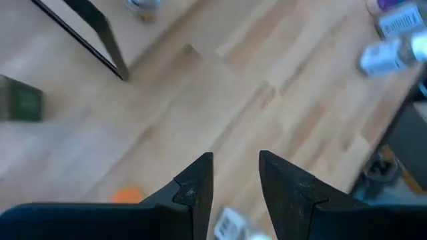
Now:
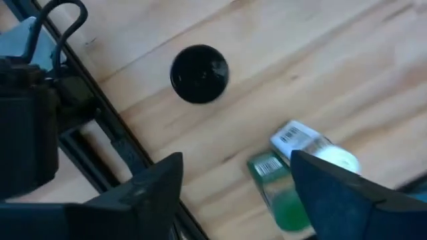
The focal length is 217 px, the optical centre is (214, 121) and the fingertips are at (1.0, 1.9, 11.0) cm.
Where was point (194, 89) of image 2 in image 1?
out of view
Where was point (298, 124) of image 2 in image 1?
[230, 212]
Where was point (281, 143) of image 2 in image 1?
[220, 237]
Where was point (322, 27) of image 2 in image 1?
[219, 127]
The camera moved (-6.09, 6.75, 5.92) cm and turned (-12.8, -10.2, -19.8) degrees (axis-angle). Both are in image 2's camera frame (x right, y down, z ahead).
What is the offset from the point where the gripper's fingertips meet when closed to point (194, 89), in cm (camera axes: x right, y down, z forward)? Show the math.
Same point in image 1: out of view, so can't triangulate
Depth: about 16.7 cm
Right of the camera = (x - centre x) * depth / focal length = (194 - 214) * 16.7 / 217 = -1.5 cm
Down from the camera = (y - centre y) * depth / focal length = (89 - 121) * 16.7 / 217 = -2.5 cm
From the fingertips = (right, down, depth) - fingertips = (-1.5, -2.5, 16.7) - (1.0, 1.9, 11.0) = (-2.5, -4.4, 5.7) cm
Between the fingers? no
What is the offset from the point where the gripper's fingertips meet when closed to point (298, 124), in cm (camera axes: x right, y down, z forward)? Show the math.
Same point in image 1: (230, 212)
Lens distortion: small
Corrected for the turn = (230, 212) rotated by (12.8, 10.2, 19.8) degrees = (244, 167)
Disparity in x = 244 - 298 = -54 px
Pixels from centre = 244 - 214 = 30 px
Depth = (focal length * move right - pixels from centre * move ahead) / disparity = (217 * (-6.09) - 30 * 5.92) / (-54) = (-1321.53 - 177.6) / (-54) = -1499.13 / (-54) = 27.8 cm
Right of the camera = (x - centre x) * depth / focal length = (298 - 214) * 27.8 / 217 = 10.8 cm
Down from the camera = (y - centre y) * depth / focal length = (124 - 121) * 27.8 / 217 = 0.4 cm
From the fingertips = (right, down, depth) - fingertips = (10.8, 0.4, 27.8) - (1.0, 1.9, 11.0) = (9.8, -1.5, 16.8) cm
Between the fingers? no
